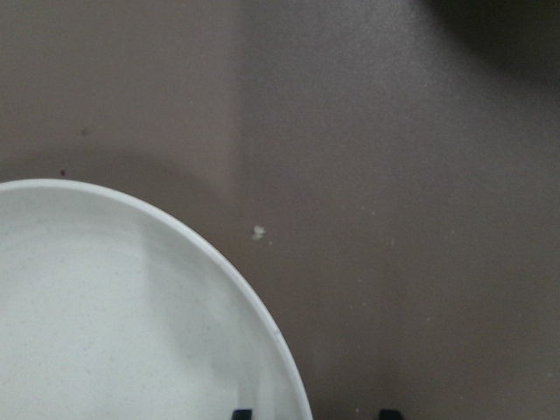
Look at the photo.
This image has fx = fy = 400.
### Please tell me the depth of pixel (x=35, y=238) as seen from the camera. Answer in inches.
6.5 in.

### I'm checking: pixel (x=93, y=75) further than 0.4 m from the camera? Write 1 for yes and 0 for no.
0

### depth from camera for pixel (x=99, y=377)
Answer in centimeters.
16.9 cm.

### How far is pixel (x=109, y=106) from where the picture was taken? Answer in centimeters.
16.6 cm.

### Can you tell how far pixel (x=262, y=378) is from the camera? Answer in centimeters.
15.0 cm.

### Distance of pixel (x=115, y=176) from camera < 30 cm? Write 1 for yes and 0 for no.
1

